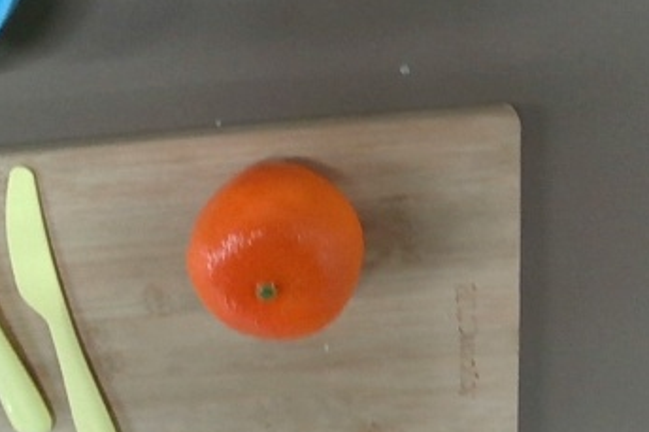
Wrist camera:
Looking at the orange at column 276, row 253, how wide is it? [centimetres] Answer in JSON.
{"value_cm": 7.4}
Figure out whether the orange at column 276, row 253 or the cutting board is nearer the camera. Answer in JSON.
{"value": "orange"}
